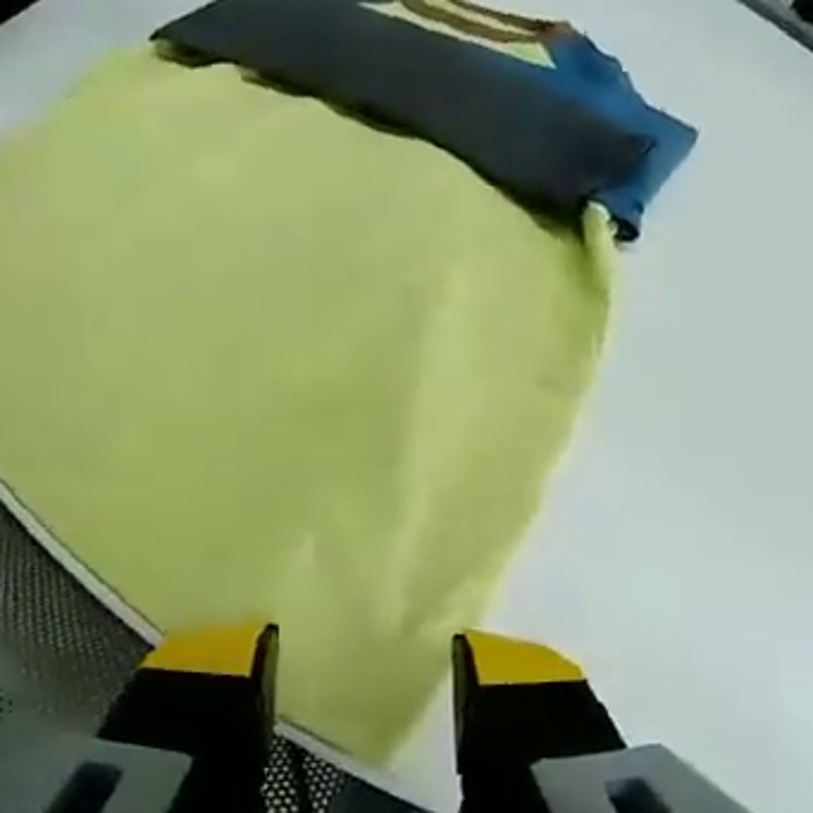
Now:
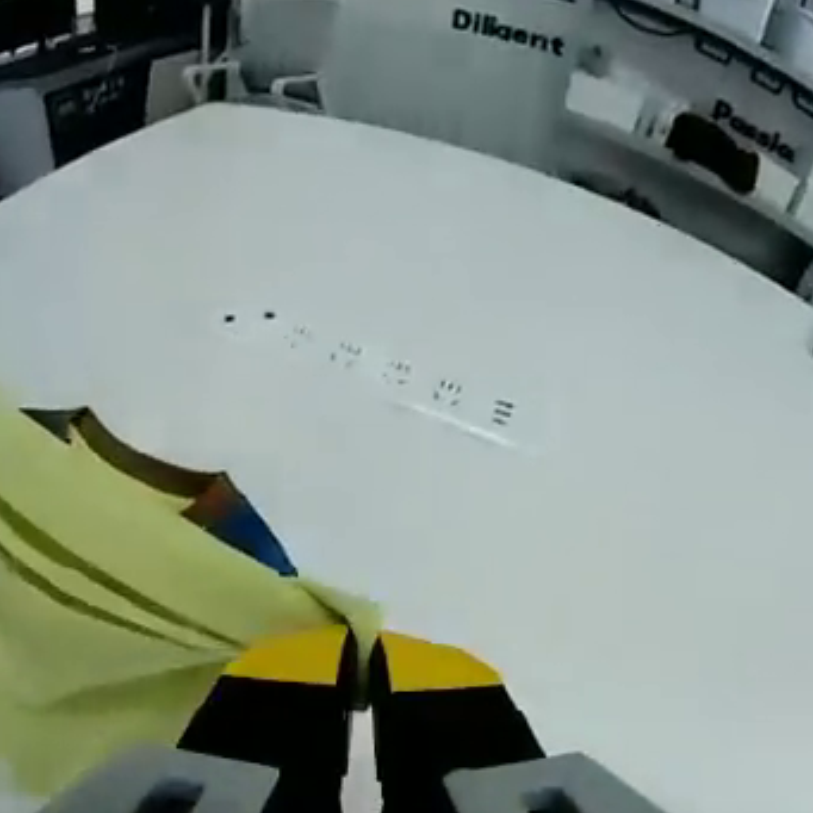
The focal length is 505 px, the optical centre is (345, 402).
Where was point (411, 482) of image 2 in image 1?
[675, 71]
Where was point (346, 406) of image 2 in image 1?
[617, 27]
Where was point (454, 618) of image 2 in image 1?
[729, 137]
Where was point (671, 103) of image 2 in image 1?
out of view
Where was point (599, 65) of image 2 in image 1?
out of view
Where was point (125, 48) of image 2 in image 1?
out of view
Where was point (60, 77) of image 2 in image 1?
out of view
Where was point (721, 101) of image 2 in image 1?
out of view
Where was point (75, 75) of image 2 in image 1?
out of view
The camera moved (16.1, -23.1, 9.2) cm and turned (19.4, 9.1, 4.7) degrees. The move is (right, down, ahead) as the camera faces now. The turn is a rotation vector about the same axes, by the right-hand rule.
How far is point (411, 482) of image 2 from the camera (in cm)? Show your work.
In image 1: (675, 71)
Lens distortion: too large to triangulate
Depth ≈ 31.1 cm
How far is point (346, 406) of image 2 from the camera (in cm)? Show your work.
In image 1: (617, 27)
Lens distortion: too large to triangulate
Depth ≈ 35.0 cm
